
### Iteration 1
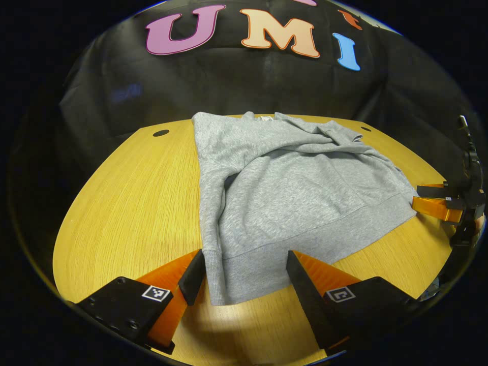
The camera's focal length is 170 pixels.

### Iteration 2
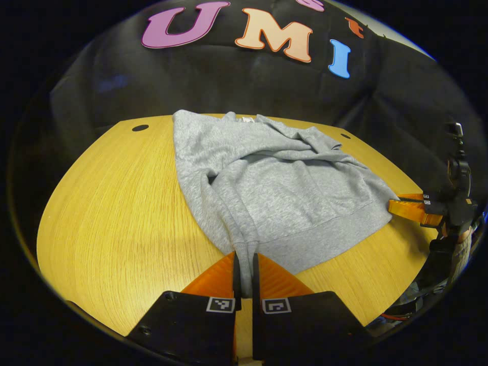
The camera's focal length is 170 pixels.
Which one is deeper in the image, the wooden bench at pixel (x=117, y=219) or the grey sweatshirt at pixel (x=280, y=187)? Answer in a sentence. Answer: The grey sweatshirt sits farther back.
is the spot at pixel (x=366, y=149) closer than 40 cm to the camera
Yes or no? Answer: No
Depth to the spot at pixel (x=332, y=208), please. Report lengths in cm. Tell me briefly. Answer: Maybe 21 cm.
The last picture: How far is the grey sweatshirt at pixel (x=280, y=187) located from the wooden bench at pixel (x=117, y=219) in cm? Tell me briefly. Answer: Close to 25 cm.
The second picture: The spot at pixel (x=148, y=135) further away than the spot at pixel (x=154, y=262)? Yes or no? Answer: Yes
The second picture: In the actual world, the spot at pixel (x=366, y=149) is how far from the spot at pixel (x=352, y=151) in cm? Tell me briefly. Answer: approx 16 cm
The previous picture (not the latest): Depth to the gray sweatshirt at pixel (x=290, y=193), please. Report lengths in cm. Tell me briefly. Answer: Somewhere near 22 cm.
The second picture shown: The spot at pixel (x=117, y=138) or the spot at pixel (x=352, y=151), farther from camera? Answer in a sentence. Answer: It's the spot at pixel (x=352, y=151).
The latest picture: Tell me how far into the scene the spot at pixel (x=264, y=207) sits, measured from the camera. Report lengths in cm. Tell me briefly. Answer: About 21 cm from the camera.
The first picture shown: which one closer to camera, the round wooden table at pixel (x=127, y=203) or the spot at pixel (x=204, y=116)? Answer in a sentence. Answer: The round wooden table at pixel (x=127, y=203) is nearer the lens.
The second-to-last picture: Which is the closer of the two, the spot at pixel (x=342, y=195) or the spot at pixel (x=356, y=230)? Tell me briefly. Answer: Going with the spot at pixel (x=356, y=230).
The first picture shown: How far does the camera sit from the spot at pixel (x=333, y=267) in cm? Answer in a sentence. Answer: Its depth is about 9 cm.
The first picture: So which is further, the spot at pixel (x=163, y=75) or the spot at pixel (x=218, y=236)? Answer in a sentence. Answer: It's the spot at pixel (x=163, y=75).
